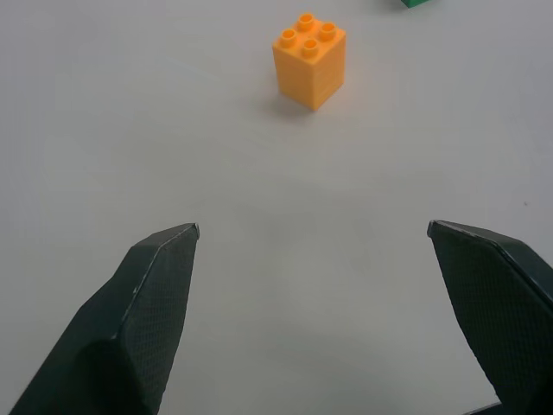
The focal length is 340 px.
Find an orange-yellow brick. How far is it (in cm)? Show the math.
Location: (309, 49)
Edges: (290, 96), (329, 23)
Size in pixels = √((329 - 290)² + (96 - 23)²) = 83 px
Physical size ≈ 4.4 cm
Distance from the camera = focal length × physical size / size in pixels = 340 × 4.4 / 83 = 18.0 cm
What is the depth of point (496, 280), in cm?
7.0
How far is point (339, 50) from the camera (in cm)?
18.3
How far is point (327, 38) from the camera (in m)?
0.177
